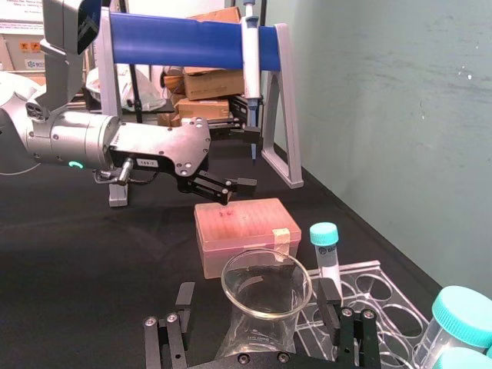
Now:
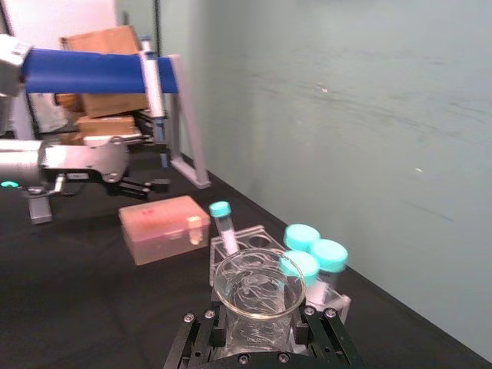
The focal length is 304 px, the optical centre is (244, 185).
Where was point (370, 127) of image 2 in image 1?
out of view
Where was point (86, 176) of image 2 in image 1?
[157, 164]
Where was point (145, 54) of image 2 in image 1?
[247, 20]
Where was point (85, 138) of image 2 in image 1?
[182, 120]
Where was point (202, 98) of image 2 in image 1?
[302, 84]
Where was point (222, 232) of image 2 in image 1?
[325, 268]
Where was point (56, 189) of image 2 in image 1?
[120, 177]
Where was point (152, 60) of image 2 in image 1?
[254, 28]
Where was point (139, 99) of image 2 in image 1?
[237, 83]
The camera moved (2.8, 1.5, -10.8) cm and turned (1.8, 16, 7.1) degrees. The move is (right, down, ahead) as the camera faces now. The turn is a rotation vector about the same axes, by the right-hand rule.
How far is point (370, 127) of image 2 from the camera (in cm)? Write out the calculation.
Match in image 1: out of view, so can't triangulate
Depth ≈ 78.0 cm
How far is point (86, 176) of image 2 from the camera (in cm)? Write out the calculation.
Match in image 1: (157, 164)
Lens distortion: small
Without the rotation = (157, 164) rotated by (-1.8, -16, -7.1) degrees = (53, 190)
Parallax in x = 53 − 86 = -33 px
Pixels from centre = 53 − 244 = -191 px
Depth = (focal length × move right − pixels from centre × move ahead) / parallax = (304 × 2.8 − (-191) × (-10.8)) / (-33) = (851.2 − 2062.8) / (-33) = -1211.6 / (-33) = 36.7 cm
